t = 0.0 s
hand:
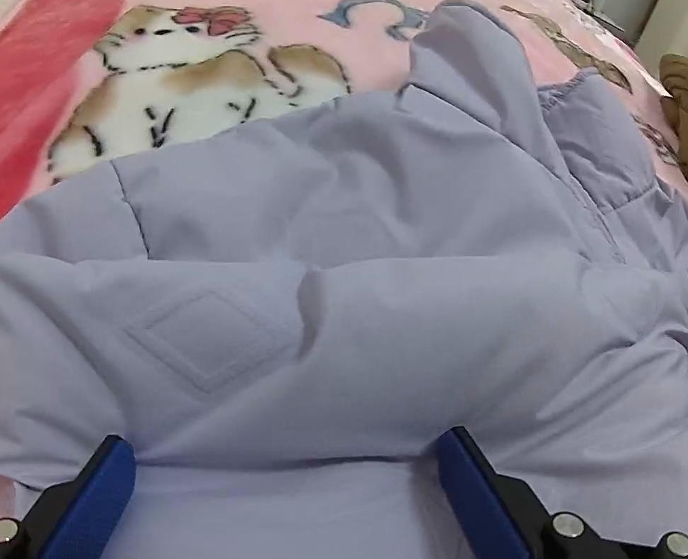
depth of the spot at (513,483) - 8.3 centimeters.
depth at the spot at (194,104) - 22.9 centimeters.
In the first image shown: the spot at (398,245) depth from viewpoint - 16.0 centimeters.
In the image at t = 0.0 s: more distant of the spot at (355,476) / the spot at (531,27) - The spot at (531,27).
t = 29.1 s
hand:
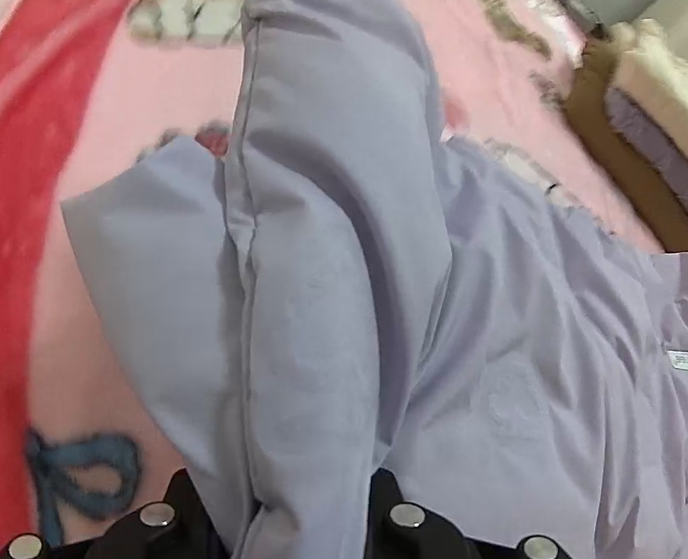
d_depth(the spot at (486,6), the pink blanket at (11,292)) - 47.8 centimeters.
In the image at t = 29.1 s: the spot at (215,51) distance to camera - 32.5 centimeters.
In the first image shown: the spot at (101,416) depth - 9.9 centimeters.
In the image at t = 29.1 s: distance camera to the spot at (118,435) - 18.4 centimeters.
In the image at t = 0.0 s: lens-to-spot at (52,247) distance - 12.0 centimeters.
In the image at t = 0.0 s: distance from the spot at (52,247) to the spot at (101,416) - 6.1 centimeters.
